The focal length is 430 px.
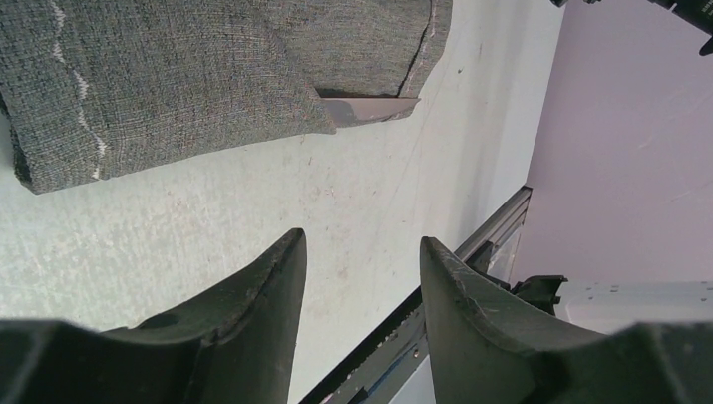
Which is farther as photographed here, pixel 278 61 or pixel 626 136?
pixel 626 136

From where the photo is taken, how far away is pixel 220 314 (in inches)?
3.13

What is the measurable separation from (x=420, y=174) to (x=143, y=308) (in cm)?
28.0

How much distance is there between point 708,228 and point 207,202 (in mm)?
788

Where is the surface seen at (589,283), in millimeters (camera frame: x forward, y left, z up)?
(531, -294, -103)

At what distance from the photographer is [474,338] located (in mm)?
73

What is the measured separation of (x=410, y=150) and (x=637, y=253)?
600mm

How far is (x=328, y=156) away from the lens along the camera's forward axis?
0.30 metres

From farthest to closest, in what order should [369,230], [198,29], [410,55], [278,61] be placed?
[369,230]
[410,55]
[278,61]
[198,29]

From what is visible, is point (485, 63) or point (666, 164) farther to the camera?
point (666, 164)

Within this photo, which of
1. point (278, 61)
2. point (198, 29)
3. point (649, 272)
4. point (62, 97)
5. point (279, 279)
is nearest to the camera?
point (279, 279)

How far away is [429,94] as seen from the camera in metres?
0.39

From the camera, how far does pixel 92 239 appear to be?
0.18 meters

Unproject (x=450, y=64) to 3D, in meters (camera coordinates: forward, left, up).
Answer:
(0.400, -0.089, 0.131)

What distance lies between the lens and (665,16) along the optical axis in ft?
2.00

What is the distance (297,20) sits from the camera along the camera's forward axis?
0.652ft

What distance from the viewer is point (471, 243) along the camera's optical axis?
25.39 inches

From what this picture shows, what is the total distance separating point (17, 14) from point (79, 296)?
121mm

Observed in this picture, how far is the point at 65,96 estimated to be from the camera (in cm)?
13.1

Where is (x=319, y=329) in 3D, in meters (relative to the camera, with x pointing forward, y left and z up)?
(0.362, 0.031, -0.107)

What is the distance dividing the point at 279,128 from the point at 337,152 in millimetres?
88

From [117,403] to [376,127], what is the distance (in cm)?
30.1

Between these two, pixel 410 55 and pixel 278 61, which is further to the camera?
pixel 410 55
